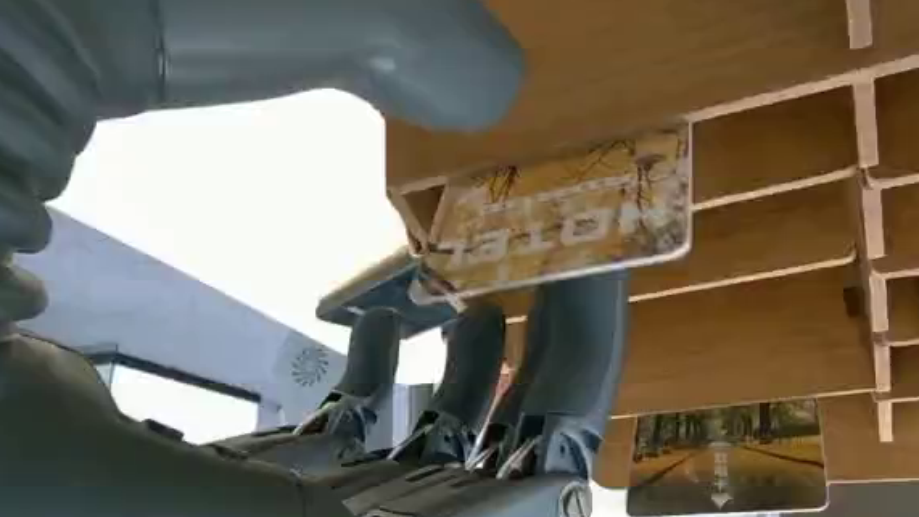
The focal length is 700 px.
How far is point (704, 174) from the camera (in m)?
0.15
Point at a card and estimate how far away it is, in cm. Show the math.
Pixel: (728, 459)
Opposite edges: (632, 462), (823, 454)
Apparent size = √((823 − 632)² + (462 − 454)²) = 191 px
Actual size ≈ 5.3 cm
Depth = focal length × actual size / apparent size = 700 × 5.3 / 191 = 19.4 cm
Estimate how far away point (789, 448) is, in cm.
19.0
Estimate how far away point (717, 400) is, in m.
0.21
